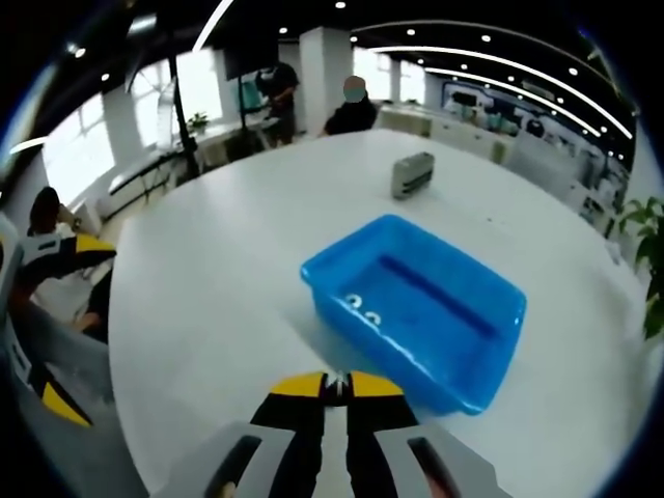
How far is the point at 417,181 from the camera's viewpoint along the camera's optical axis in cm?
35.5

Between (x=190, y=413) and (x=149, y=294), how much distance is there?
182 millimetres

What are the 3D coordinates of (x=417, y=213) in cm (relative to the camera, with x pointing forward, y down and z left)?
(32.9, -8.3, -13.3)

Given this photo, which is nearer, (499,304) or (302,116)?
(499,304)

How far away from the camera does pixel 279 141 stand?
2102mm

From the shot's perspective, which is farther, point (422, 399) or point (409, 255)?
point (409, 255)

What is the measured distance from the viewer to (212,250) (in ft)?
0.916

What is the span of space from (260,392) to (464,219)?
1.216 ft

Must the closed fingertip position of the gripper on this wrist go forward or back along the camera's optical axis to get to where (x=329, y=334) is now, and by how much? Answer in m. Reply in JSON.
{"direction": "forward", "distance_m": 0.062}

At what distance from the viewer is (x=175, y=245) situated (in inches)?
11.61

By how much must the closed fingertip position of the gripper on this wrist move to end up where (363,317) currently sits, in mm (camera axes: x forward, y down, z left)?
(10, -28, -14)

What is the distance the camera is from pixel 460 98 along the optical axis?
3.128 metres

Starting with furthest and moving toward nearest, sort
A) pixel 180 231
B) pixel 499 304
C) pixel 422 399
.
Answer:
pixel 180 231 > pixel 499 304 > pixel 422 399

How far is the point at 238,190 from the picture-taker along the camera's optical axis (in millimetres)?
425

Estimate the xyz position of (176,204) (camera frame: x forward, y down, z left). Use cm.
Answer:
(41.5, -14.4, 37.9)

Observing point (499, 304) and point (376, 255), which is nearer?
point (499, 304)

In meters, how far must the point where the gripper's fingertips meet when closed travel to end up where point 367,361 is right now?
0.051

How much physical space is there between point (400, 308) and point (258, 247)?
0.192 metres

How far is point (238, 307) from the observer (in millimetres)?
209

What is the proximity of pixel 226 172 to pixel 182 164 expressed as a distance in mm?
1595

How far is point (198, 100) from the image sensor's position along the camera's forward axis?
7.965ft

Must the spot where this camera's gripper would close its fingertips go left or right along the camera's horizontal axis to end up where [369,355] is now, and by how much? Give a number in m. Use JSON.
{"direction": "right", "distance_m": 0.024}

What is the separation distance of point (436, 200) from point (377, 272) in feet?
0.745

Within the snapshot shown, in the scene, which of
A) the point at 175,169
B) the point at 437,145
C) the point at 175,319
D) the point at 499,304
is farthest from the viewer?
the point at 175,169

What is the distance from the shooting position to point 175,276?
0.798 ft

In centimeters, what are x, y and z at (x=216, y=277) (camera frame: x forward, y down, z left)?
(24.1, 1.5, 14.4)

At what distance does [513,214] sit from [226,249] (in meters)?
0.536
